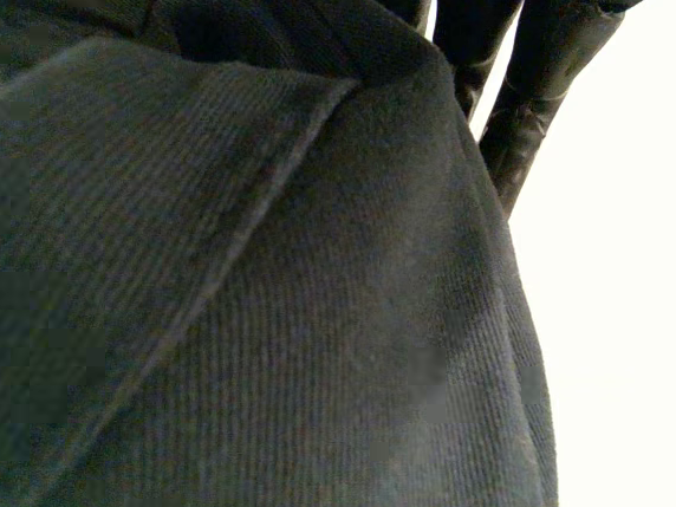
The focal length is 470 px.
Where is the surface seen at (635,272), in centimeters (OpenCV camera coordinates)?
(29.5, 1.9, 46.6)

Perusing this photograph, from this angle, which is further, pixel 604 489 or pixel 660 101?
pixel 660 101

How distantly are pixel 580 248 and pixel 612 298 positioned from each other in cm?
5.7

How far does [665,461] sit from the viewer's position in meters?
0.419

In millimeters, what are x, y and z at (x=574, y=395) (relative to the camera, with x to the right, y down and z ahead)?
(223, 134, 442)

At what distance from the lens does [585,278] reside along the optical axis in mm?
470

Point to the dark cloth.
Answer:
(251, 301)

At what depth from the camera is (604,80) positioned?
1.724ft

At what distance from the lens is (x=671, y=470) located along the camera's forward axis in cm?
41.6

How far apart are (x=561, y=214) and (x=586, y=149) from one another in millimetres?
82

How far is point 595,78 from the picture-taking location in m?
0.528

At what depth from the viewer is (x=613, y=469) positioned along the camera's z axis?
1.385ft

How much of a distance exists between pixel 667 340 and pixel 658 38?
1.129ft

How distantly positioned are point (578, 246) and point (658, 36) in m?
0.275

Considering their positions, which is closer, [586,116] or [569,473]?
[569,473]

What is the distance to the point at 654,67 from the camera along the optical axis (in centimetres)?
52.3

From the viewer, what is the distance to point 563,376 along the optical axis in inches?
17.62
